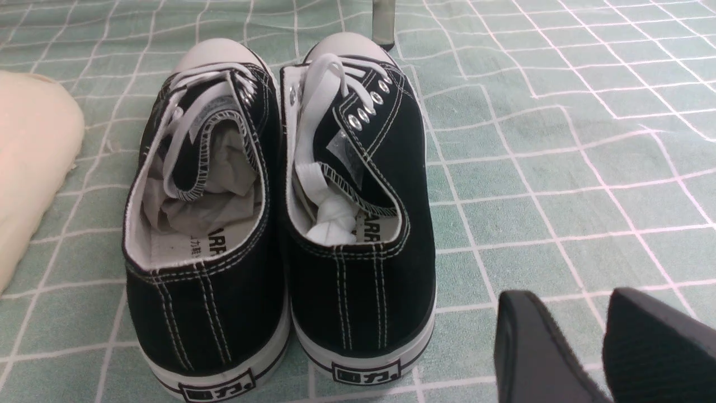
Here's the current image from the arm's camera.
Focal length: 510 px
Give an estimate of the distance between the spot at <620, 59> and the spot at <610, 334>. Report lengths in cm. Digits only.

38.1

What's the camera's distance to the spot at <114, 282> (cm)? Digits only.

28.7

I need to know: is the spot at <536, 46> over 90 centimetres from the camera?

No

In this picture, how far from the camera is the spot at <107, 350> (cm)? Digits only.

25.5

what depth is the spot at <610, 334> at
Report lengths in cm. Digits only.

11.9

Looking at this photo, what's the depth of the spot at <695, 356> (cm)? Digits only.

9.1

